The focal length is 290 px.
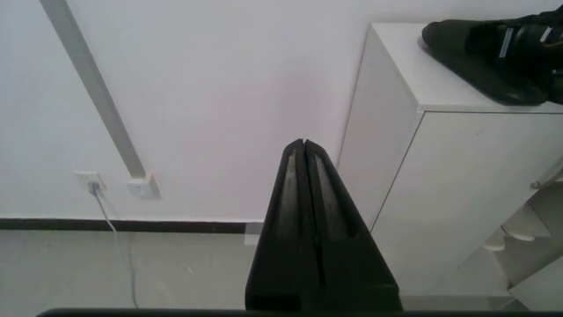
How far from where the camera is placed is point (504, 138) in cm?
37.2

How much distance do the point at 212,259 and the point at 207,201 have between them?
0.22 meters

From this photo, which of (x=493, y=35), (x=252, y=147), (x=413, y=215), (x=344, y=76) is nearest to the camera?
(x=493, y=35)

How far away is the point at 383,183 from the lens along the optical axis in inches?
18.56

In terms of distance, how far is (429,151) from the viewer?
385mm

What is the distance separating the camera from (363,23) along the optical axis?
1.786 feet

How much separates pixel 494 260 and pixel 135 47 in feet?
3.73

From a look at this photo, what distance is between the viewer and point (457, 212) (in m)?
0.50

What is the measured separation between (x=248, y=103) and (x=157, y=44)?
220mm

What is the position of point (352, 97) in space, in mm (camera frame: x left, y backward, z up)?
(-164, -657, 148)

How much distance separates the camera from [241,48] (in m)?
0.58

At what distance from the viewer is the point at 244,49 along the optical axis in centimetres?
58.0

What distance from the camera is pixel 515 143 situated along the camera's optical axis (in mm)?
380

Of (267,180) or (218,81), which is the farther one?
(267,180)

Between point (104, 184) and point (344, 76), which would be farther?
point (104, 184)

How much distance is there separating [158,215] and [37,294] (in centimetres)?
44.2

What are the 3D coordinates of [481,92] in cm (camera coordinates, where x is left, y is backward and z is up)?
(-25.1, -35.7, 8.6)

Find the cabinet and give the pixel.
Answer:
(440, 176)
